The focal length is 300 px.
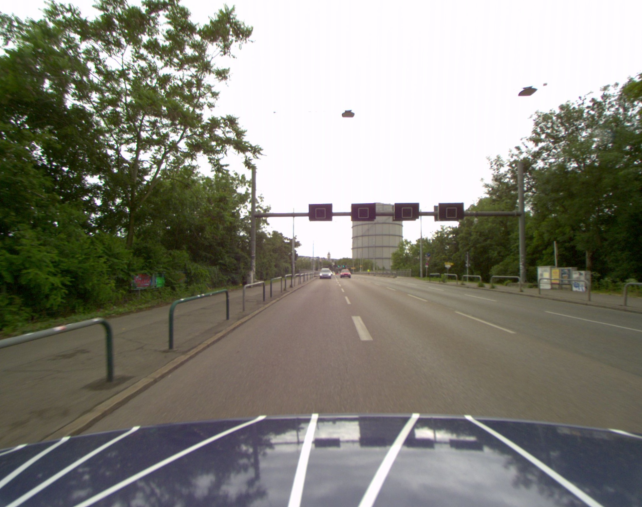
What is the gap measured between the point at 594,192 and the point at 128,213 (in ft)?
88.4

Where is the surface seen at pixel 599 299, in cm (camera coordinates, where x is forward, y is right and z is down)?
(1392, 1285, 216)

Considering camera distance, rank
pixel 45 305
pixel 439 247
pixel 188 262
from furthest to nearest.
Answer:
pixel 439 247 > pixel 188 262 > pixel 45 305

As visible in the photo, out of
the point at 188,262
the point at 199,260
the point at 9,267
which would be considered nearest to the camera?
the point at 9,267

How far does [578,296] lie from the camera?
15362mm

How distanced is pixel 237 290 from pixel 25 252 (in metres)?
12.1

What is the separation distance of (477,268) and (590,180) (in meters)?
25.1

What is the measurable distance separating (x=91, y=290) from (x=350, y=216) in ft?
55.3

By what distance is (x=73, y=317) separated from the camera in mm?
9002

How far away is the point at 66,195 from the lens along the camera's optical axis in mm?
13103

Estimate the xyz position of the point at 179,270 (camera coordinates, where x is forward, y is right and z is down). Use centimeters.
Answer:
(1477, -710, 88)

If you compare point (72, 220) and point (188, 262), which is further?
point (188, 262)

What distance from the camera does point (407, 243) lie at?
67.3 metres

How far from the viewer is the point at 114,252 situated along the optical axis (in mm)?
10993

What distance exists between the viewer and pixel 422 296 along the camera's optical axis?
16505 millimetres

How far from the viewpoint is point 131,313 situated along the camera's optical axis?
9.72 m

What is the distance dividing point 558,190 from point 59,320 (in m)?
25.2

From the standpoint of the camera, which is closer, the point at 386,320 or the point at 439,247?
the point at 386,320

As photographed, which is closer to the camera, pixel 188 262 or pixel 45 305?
pixel 45 305

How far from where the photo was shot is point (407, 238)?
2658 inches

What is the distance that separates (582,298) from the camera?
14.3m

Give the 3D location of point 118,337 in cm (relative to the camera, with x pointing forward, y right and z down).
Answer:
(673, -467, 194)

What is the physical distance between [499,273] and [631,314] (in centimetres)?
1657
